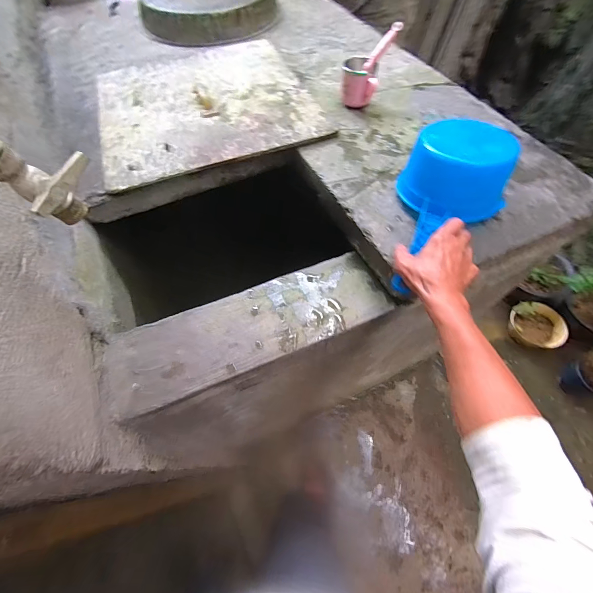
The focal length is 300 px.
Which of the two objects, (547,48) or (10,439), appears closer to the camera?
(10,439)

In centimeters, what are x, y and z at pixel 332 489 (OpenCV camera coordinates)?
(14.2, 75.4, 116.4)

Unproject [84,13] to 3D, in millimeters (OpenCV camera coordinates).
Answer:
(-717, -959, 1008)

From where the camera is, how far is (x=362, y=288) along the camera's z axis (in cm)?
55.4

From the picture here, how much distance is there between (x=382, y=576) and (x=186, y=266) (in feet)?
4.019

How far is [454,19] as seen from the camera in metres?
1.417

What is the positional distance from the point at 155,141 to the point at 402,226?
1.823 feet

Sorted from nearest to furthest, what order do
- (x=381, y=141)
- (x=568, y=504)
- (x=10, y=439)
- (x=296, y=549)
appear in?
(x=568, y=504) → (x=10, y=439) → (x=381, y=141) → (x=296, y=549)

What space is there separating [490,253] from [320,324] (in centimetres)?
31.0

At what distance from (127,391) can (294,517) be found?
103.0cm

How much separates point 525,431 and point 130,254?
780 millimetres

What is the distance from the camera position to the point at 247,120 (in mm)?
682

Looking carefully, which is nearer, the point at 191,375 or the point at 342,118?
the point at 191,375

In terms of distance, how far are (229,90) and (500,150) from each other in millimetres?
635

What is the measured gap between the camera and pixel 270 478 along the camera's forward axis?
1.211m

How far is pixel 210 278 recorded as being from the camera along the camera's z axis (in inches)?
32.93

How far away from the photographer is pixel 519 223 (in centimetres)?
52.6

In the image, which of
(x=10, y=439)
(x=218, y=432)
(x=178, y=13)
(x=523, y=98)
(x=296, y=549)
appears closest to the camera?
(x=10, y=439)

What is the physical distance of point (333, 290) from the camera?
55.3 centimetres

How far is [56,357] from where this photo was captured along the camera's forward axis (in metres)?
0.364

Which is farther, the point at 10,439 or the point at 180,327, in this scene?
the point at 180,327

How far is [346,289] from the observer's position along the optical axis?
0.553 meters

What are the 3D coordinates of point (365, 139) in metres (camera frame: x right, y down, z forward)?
(0.154, -0.350, 0.661)
